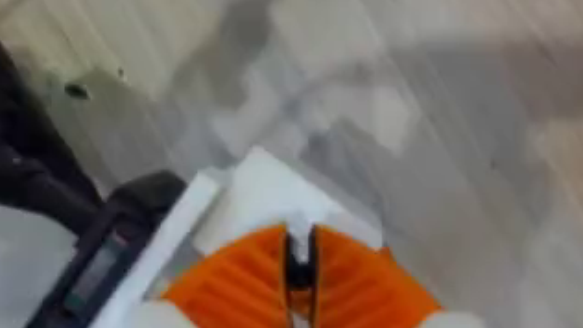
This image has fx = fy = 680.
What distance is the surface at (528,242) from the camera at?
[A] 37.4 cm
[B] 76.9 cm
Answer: [A]
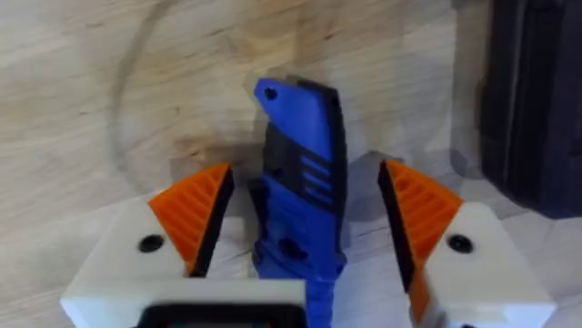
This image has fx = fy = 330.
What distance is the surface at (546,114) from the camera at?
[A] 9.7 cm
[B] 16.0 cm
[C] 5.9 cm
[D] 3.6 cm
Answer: [B]
